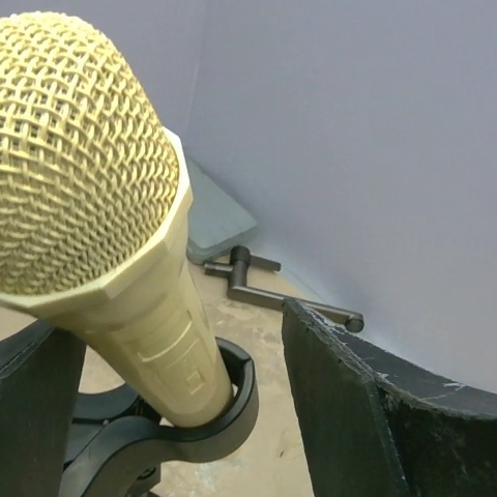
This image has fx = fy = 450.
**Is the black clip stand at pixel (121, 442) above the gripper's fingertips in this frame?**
no

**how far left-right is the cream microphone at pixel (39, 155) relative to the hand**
1.9 cm to the left

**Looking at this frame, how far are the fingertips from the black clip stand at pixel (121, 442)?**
5.8 cm

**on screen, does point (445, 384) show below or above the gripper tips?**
below

